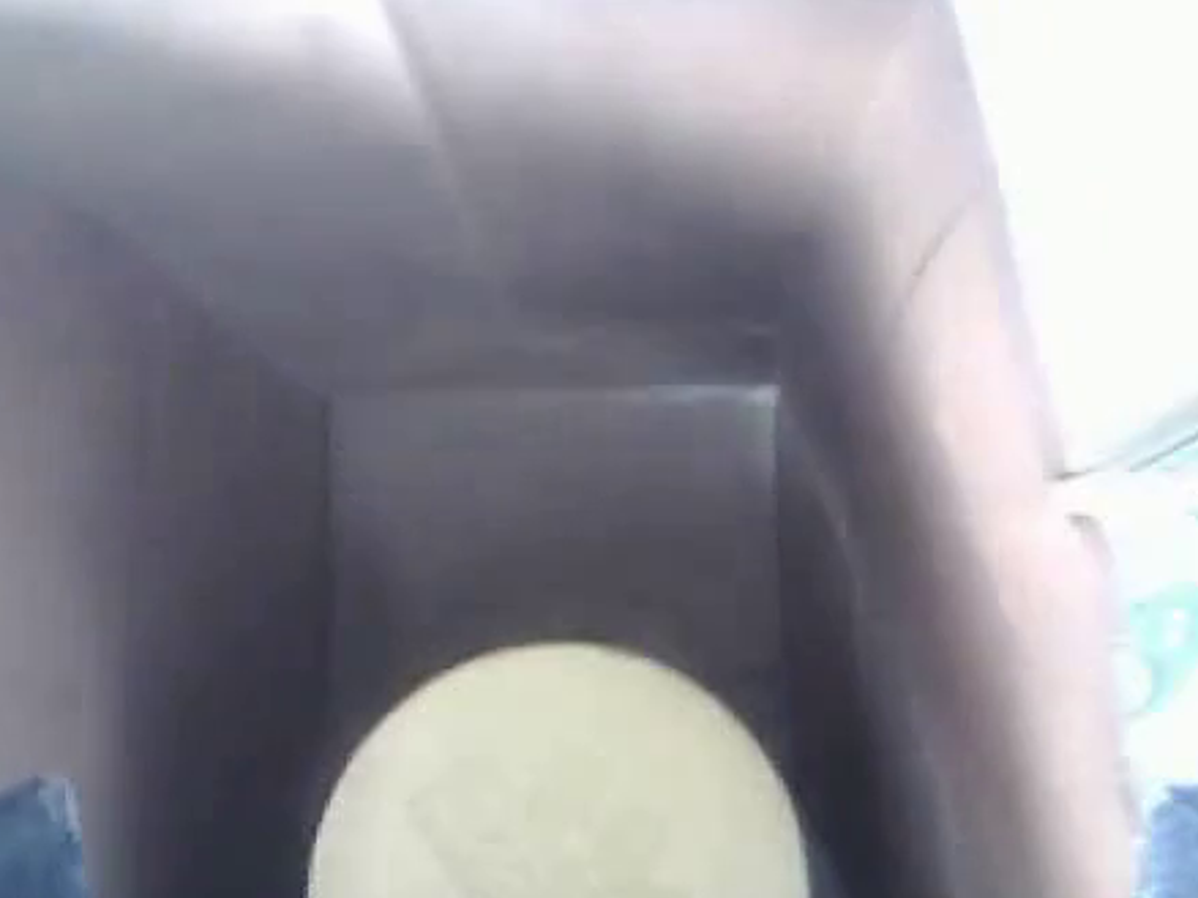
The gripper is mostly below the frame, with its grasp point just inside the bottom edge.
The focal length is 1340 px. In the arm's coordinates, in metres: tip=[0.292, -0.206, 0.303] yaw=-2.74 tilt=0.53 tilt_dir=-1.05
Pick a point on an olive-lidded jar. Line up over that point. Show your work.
Olive-lidded jar: at (555, 896)
Spot straight below the gripper: (658, 808)
Gap right in the picture ≈ -0.020 m
Gap up in the picture ≈ -0.016 m
Picture right, in the arm's axes = (cos(yaw), sin(yaw)) = (cos(-2.74), sin(-2.74)) = (-0.920, -0.391)
Picture up, in the arm's axes = (-sin(yaw), cos(yaw)) = (0.391, -0.920)
Move = gap right × picture right + gap up × picture up = -0.020 × (-0.920, -0.391) + (-0.016) × (0.391, -0.920) = (0.012, 0.023) m
Target = tip + move = (0.292, -0.206) + (0.012, 0.023) = (0.304, -0.183) m
Length of the move = √(0.012² + 0.023²) = 0.026 m
Lined up before moving (within 0.02 m)? 0.026 ≥ 0.02, so no
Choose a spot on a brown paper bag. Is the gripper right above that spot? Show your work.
Brown paper bag: at (88, 473)
Spot straight below the gripper: (658, 808)
Gap right in the picture ≈ -0.107 m
Gap up in the picture ≈ 0.062 m
Picture right, in the arm's axes = (cos(yaw), sin(yaw)) = (cos(-2.74), sin(-2.74)) = (-0.920, -0.391)
Picture up, in the arm's axes = (-sin(yaw), cos(yaw)) = (0.391, -0.920)
Move = gap right × picture right + gap up × picture up = -0.107 × (-0.920, -0.391) + 0.062 × (0.391, -0.920) = (0.123, -0.015) m
Target = tip + move = (0.292, -0.206) + (0.123, -0.015) = (0.415, -0.221) m
Length of the move = √(0.123² + (-0.015)²) = 0.124 m
Lined up (within 0.02 m)? 0.124 ≥ 0.02, so no
